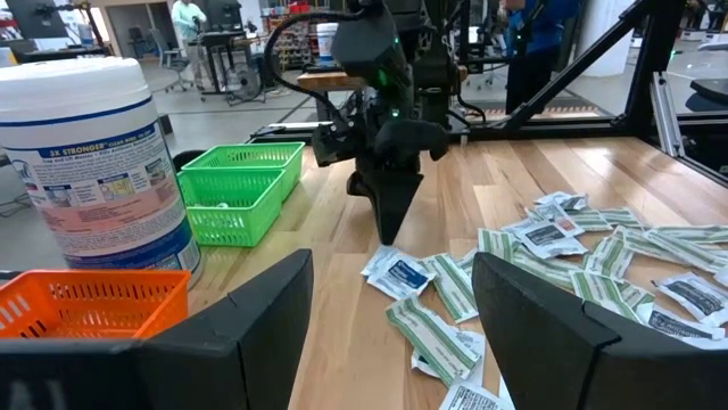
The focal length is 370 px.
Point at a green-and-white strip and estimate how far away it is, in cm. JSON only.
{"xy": [421, 325], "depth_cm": 30.4}
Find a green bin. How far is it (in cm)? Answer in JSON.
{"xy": [243, 188], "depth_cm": 52.0}
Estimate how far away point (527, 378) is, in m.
0.08
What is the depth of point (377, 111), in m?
0.40
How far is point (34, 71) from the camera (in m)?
0.26
